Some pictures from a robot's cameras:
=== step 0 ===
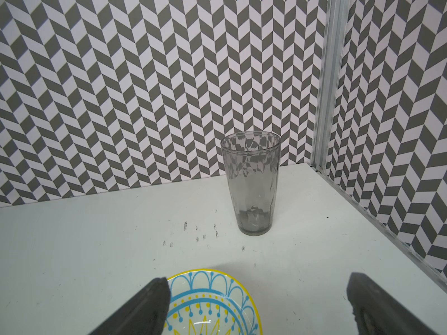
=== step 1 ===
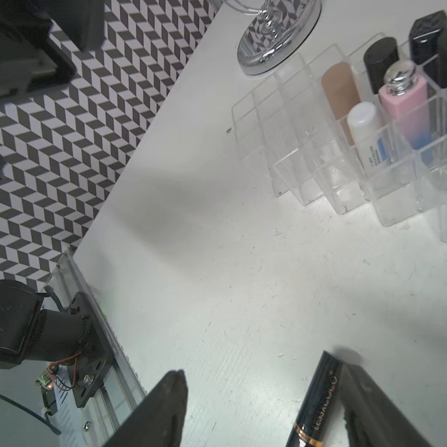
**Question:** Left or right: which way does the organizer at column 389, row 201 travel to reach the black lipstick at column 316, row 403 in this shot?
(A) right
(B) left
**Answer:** B

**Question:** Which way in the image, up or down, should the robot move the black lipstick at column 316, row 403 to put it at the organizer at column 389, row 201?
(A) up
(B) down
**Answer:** A

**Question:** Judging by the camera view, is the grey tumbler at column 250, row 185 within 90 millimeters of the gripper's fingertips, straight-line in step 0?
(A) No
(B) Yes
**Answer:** A

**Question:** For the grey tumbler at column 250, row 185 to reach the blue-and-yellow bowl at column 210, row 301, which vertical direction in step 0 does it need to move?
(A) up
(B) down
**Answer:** B

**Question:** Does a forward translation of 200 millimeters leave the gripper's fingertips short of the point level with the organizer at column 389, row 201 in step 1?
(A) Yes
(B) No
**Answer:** B

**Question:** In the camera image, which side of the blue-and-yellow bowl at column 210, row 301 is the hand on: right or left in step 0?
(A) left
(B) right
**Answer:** B

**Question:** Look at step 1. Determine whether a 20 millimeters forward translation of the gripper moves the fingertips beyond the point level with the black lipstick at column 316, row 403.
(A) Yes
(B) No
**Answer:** B

